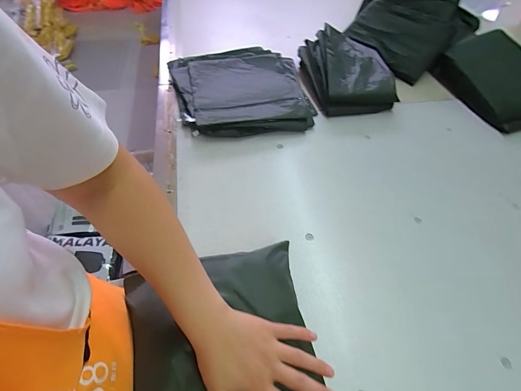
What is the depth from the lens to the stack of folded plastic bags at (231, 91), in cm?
78.8
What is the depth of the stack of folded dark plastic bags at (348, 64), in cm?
83.4
